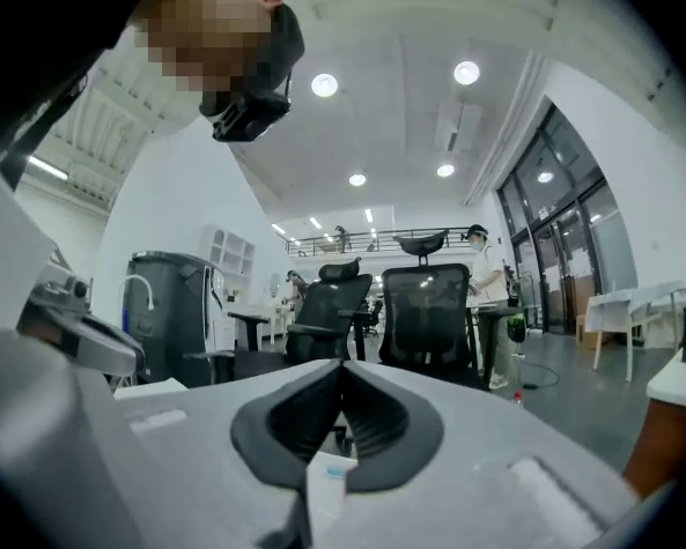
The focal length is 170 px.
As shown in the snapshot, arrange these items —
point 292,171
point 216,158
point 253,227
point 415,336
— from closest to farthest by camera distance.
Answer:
1. point 415,336
2. point 216,158
3. point 253,227
4. point 292,171

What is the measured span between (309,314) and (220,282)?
2.946 ft

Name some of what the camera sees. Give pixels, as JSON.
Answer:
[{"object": "dark bin", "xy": [169, 312]}]

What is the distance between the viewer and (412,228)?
596.3cm

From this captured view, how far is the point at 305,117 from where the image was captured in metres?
3.67

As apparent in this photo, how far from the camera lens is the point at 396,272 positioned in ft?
3.60

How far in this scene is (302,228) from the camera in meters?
8.21

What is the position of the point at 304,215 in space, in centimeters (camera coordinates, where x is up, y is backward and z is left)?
(253.9, -720.9, 163.0)

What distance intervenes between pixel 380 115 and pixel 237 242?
15.084ft

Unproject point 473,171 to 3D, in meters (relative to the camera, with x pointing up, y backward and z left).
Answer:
(3.421, -4.562, -4.345)

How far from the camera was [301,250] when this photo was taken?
289.52 inches

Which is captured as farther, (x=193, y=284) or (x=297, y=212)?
(x=297, y=212)

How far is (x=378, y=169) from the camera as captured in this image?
5402mm

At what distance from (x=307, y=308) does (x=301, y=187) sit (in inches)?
259.82

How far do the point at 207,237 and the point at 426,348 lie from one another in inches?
115.50

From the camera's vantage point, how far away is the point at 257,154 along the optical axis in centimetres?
471.2

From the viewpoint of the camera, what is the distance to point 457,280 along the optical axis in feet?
2.92

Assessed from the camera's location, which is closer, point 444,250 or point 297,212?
point 444,250
